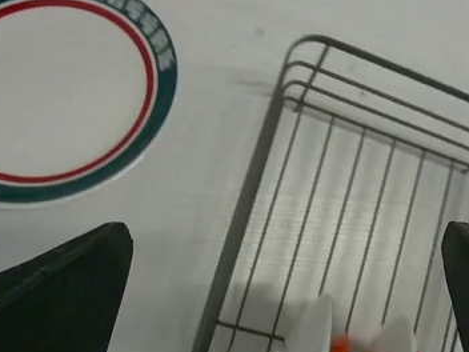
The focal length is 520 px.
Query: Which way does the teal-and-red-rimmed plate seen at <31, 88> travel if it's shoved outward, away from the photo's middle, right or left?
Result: left
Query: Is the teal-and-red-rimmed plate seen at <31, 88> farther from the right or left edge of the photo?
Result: right
